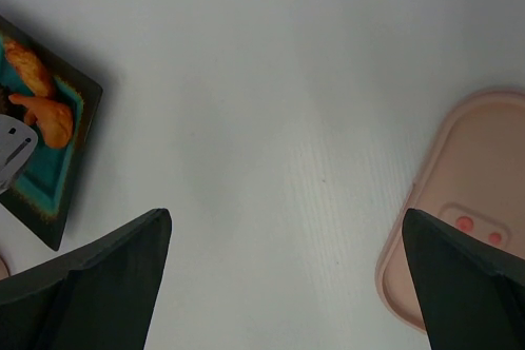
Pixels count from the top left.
How far apart are the fingertips and the food at [52, 116]?
34.4 centimetres
